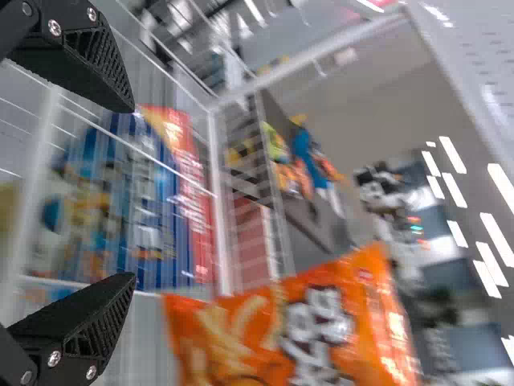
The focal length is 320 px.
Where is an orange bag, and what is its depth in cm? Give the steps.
Location: (302, 330)
Opposite edges: (181, 366), (372, 320)
Size in the image = √((372 - 181)² + (366 - 320)²) = 196 px
Actual size ≈ 18.5 cm
Depth = focal length × actual size / size in the image = 320 × 18.5 / 196 = 30.2 cm
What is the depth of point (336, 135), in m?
2.116
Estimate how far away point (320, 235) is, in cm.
154.7
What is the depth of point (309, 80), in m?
1.978
